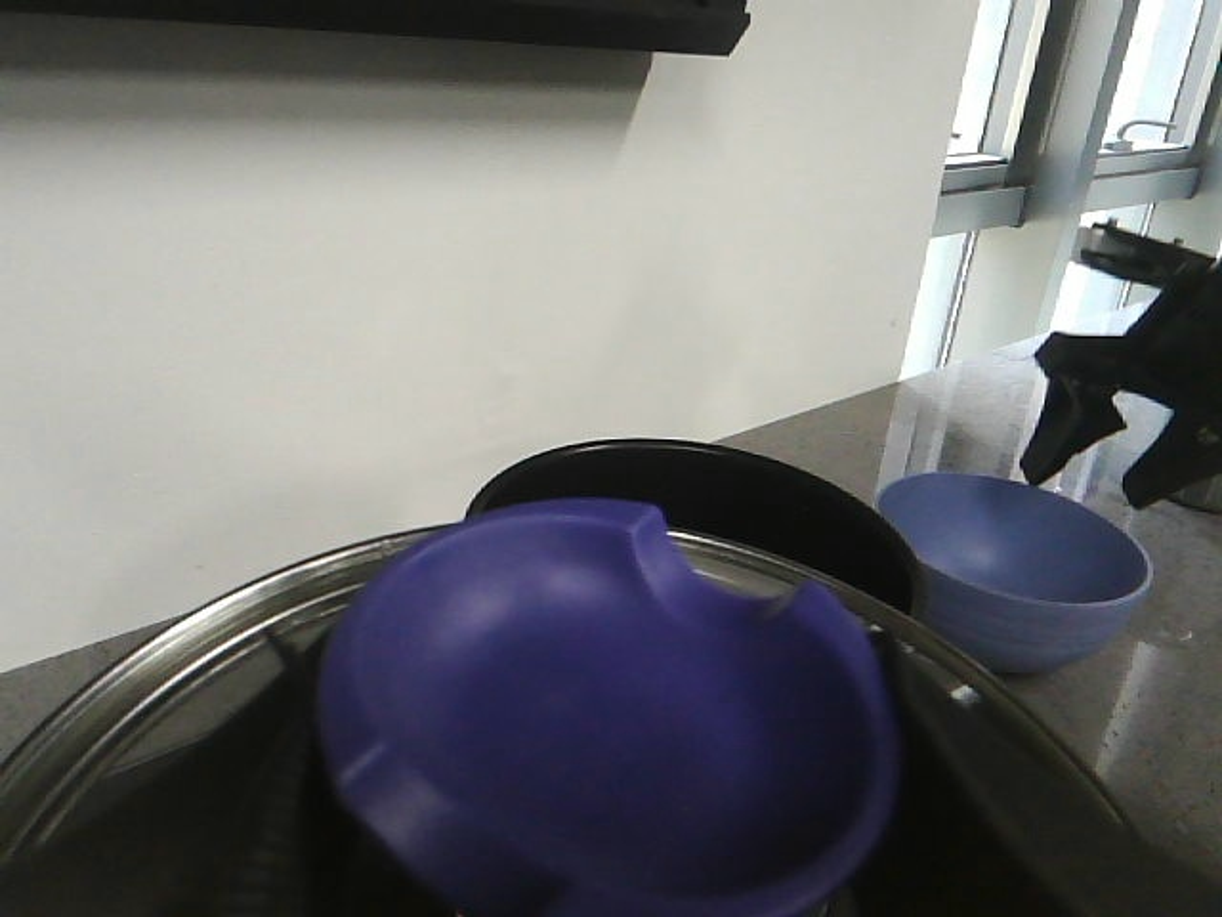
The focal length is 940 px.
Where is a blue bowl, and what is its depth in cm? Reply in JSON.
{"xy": [1012, 562], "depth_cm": 59.1}
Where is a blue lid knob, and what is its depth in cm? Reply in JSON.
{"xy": [602, 717], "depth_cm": 10.5}
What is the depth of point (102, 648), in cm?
47.9
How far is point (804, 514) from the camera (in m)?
0.432
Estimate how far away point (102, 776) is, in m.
0.153
